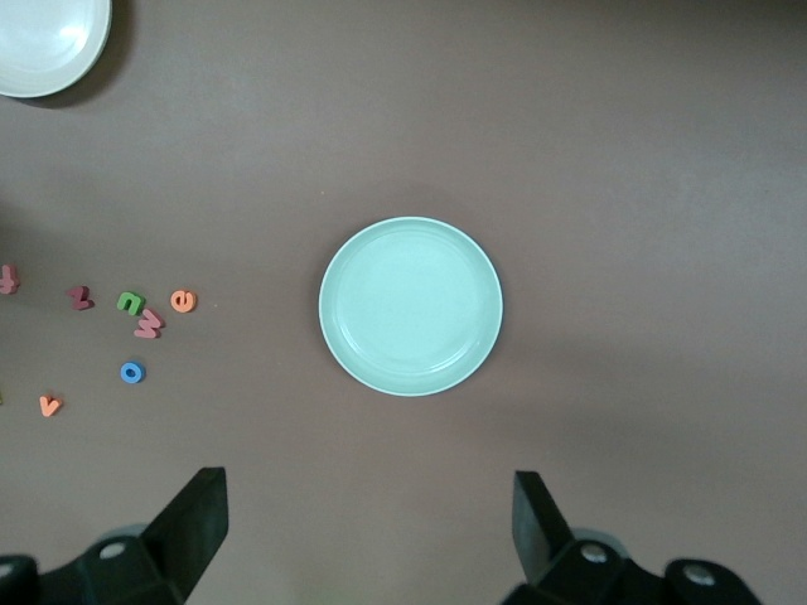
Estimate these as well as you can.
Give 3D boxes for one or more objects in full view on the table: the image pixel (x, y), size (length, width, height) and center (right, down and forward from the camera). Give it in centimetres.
turquoise plate: [409, 305], [19.6, 19.5, 1.8], [0.8, 0.6, 54.7] cm

